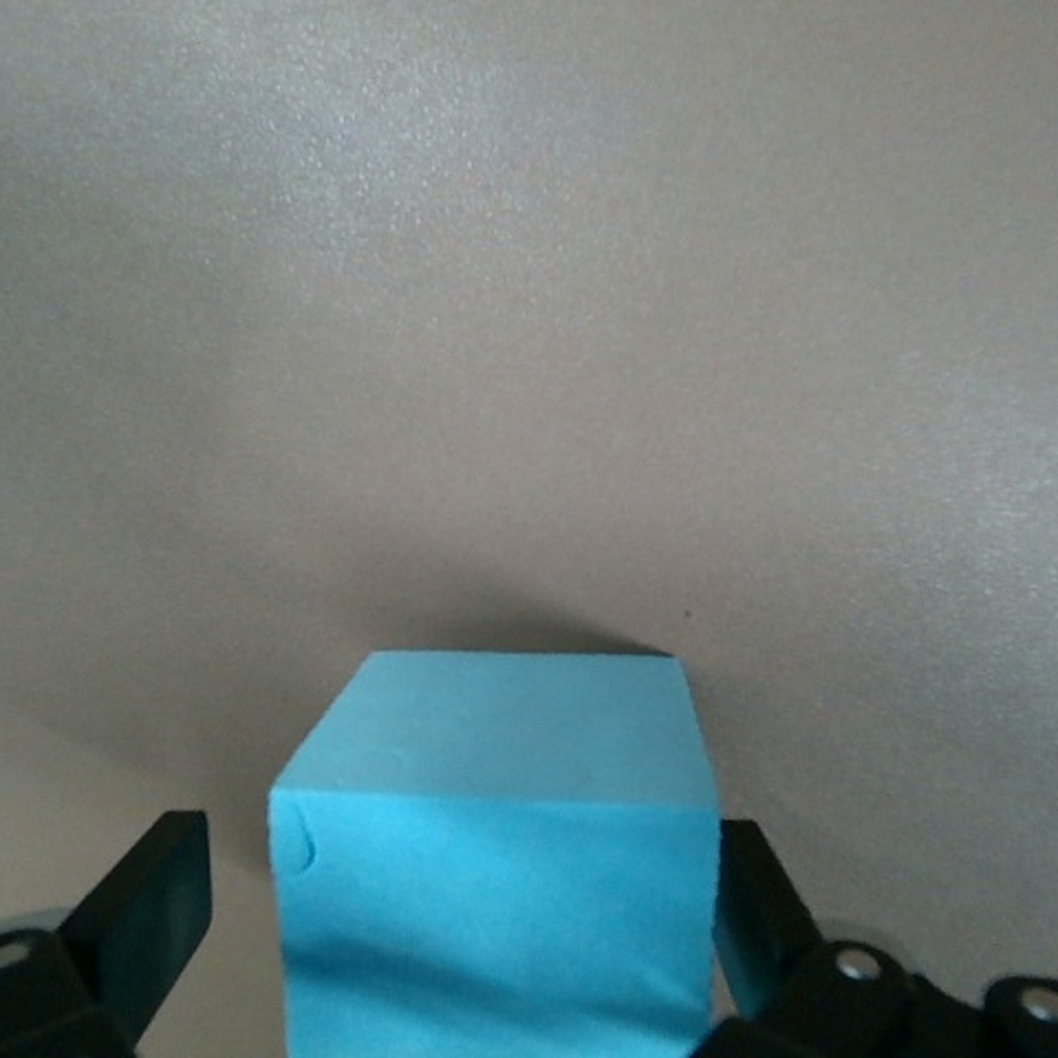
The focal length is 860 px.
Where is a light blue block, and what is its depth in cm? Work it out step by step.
Position in the image: (497, 821)
Edge pixels: (272, 855), (717, 855)
Span in the image = 717 - 272 = 445 px
Physical span ≈ 6.1 cm
Depth = focal length * physical span / span in the image = 860 * 6.1 / 445 = 11.8 cm
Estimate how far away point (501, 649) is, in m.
0.17
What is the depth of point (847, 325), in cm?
15.6
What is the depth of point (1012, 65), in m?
0.14
